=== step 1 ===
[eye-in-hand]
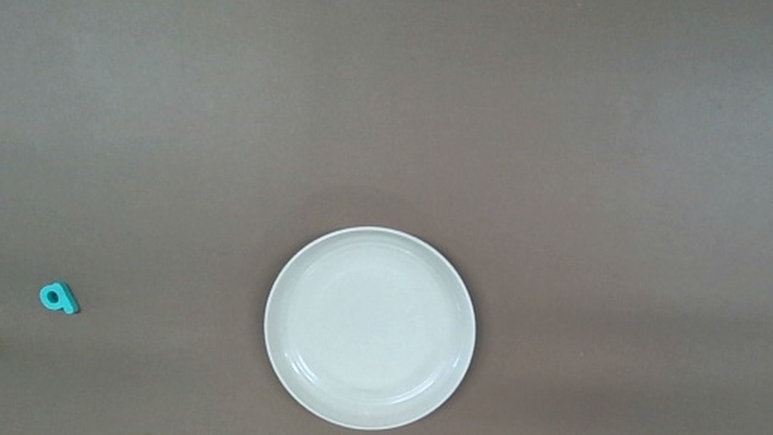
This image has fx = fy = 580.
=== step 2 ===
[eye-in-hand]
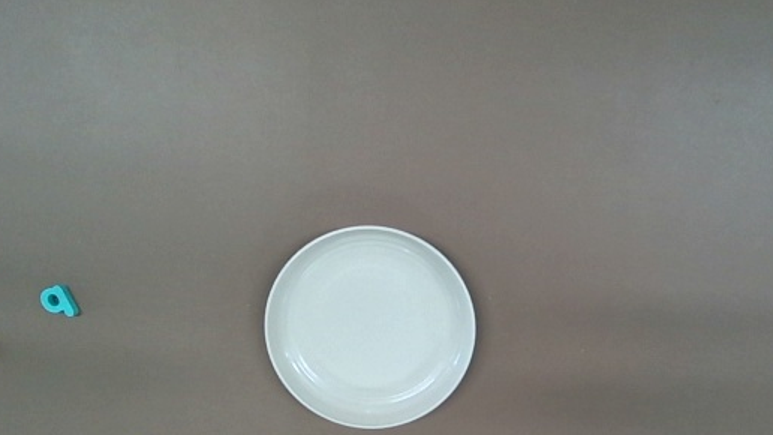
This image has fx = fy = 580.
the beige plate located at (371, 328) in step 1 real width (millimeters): 200
